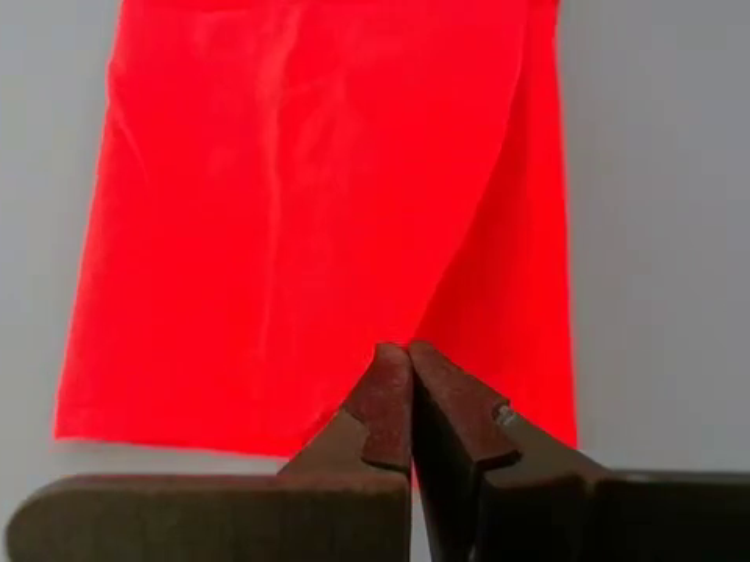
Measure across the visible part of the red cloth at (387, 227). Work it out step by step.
Actual span ≈ 23.0 cm
Edges: (89, 227), (564, 227)
Span in the image = 564 − 89 = 475 px
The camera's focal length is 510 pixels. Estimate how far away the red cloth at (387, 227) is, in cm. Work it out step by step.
Depth = focal length × actual span ÷ span in the image = 510 × 23.0 ÷ 475 = 24.7 cm
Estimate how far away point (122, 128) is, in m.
0.26
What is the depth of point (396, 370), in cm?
8.8
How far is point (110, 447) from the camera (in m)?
0.23
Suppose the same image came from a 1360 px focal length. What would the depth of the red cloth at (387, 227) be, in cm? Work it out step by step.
Depth = focal length × actual span ÷ span in the image = 1360 × 23.0 ÷ 475 = 65.9 cm
